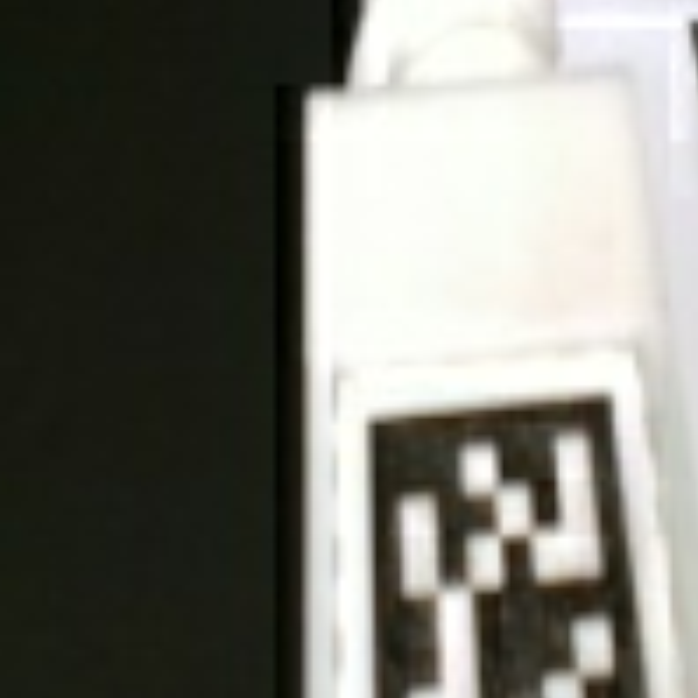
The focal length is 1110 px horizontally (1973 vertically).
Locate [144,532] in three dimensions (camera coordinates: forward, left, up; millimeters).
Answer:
(240, 43, -22)

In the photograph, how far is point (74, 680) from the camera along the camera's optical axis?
0.226m

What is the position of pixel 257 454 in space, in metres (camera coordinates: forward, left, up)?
(0.250, 0.020, -0.013)

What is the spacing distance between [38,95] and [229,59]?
0.153 ft

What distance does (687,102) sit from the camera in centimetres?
30.8

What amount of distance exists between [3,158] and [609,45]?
0.530 feet

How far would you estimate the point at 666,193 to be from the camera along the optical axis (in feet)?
0.962

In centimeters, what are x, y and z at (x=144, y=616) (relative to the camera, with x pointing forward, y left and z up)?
(23.3, 4.2, -3.1)

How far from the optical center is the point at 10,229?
0.880 ft

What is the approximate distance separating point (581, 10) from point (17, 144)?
0.502 ft

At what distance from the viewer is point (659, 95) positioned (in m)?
0.307

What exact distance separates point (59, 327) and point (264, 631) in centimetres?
6.4

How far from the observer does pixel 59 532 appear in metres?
0.239

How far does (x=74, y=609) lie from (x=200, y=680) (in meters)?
0.027

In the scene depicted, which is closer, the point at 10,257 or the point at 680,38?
the point at 10,257

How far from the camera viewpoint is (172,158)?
28.1 centimetres

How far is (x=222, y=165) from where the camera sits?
282 millimetres

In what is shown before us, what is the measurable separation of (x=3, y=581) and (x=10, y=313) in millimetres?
41

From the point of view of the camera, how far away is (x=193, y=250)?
27.0 centimetres
